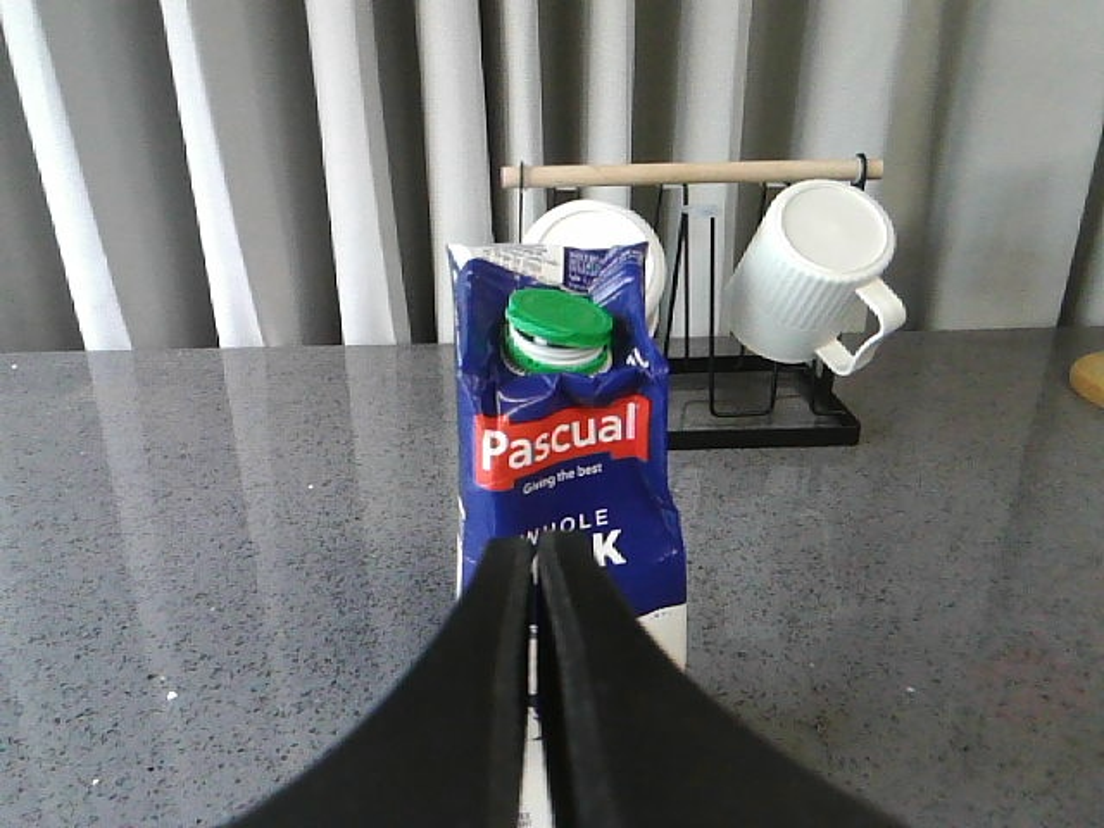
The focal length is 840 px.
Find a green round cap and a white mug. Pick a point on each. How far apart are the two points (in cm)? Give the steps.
Green round cap: at (549, 314), depth ~ 23.2 cm
White mug: at (818, 254), depth ~ 49.4 cm
Difference across the image ~ 16.5 cm
Depth difference = 49.4 - 23.2 = 26.2 cm
Total distance = sqrt(difference across the image**2 + depth difference**2) = sqrt(16.5**2 + 26.2**2) = 31.0 cm
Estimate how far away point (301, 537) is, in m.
0.477
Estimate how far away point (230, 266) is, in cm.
70.9
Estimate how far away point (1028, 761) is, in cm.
33.1
